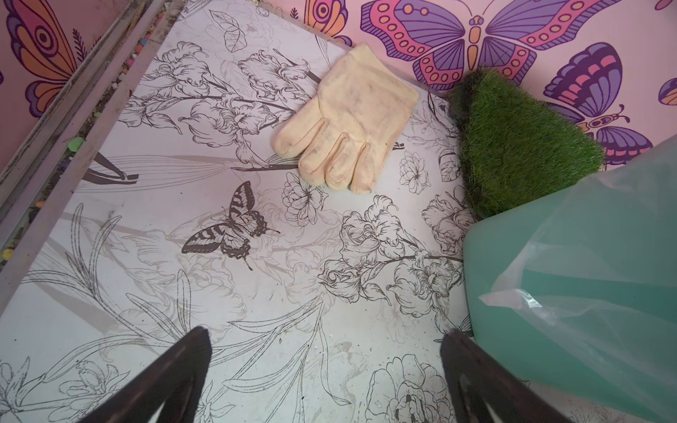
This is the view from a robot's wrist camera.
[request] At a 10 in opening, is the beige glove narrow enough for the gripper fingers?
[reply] Yep.
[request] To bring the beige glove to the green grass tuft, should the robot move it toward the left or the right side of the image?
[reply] right
